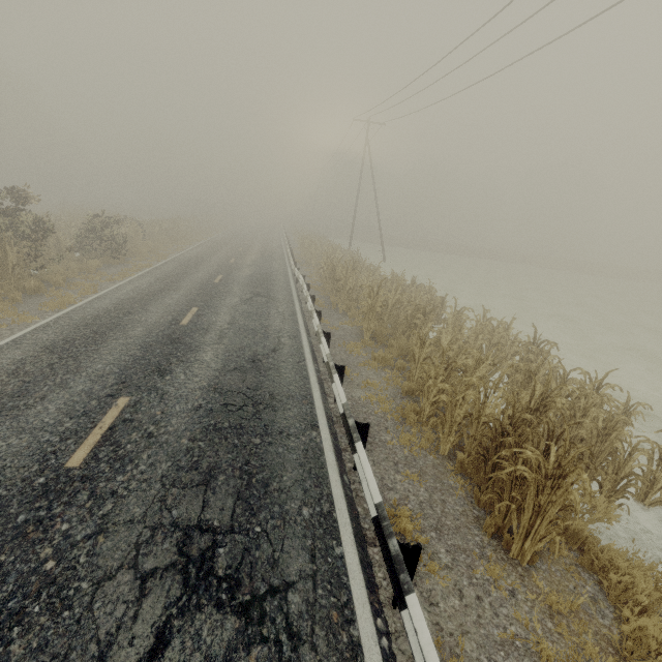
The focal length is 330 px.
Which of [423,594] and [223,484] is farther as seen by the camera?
[223,484]

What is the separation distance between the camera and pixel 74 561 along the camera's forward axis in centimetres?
339

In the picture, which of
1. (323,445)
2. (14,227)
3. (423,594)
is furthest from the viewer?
(14,227)

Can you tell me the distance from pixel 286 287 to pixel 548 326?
14987mm

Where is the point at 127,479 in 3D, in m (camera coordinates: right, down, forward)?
(-2.71, 1.98, 4.41)

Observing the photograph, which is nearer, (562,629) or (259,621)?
(259,621)

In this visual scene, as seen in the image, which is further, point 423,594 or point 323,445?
point 323,445

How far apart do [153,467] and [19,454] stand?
6.03 feet

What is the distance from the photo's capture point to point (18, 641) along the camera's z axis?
2752 millimetres

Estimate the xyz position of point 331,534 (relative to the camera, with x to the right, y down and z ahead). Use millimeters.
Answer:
(6, 2538, 4133)

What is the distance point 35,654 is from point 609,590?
234 inches

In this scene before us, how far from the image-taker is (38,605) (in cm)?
300

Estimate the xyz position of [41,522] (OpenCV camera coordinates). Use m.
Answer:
(-3.24, 2.15, 3.71)

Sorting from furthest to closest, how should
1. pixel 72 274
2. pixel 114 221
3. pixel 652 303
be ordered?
pixel 652 303, pixel 114 221, pixel 72 274

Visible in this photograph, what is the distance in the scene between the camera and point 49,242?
16125 millimetres

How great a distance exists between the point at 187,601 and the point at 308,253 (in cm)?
2397

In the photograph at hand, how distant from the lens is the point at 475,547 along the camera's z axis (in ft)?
14.4

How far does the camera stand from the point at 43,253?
14469 mm

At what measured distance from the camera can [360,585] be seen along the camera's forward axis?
361 centimetres

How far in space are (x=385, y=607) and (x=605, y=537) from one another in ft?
14.0

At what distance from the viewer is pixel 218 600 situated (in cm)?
325
